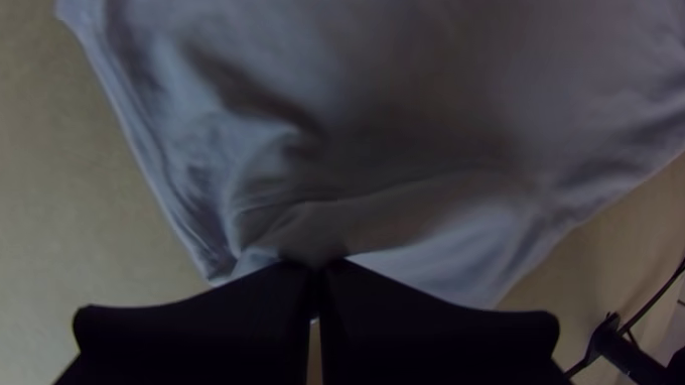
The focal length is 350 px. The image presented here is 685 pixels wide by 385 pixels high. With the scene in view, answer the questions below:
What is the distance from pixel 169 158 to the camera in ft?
0.47

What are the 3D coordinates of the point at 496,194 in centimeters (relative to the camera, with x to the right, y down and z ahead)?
(8.4, 0.2, 17.7)

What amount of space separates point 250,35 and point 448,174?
0.12m

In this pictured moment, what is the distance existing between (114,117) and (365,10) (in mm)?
133

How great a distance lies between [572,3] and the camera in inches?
6.79

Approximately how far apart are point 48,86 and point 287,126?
0.13 m

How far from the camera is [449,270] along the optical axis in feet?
0.59

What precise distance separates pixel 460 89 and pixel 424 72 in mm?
22

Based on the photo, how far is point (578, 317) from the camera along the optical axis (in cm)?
23.9

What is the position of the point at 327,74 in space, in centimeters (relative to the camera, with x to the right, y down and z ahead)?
(-0.6, -5.3, 15.1)

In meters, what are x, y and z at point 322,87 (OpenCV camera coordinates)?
(-0.009, -0.047, 0.152)

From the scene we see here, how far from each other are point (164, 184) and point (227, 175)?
32mm

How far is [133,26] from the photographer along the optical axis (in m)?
0.13

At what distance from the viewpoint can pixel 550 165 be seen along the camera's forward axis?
0.19 metres

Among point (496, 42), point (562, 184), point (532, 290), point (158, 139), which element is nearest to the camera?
point (158, 139)

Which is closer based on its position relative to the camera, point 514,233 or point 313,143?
point 313,143

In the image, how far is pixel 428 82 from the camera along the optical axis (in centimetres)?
16.2

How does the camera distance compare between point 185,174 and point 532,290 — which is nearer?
point 185,174

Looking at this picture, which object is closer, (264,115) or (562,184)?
(264,115)

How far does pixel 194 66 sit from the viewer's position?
135 millimetres

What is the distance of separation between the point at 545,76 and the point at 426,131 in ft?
0.29

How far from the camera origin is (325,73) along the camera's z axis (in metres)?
0.15

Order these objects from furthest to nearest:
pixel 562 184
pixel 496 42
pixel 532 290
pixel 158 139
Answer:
pixel 532 290
pixel 562 184
pixel 496 42
pixel 158 139
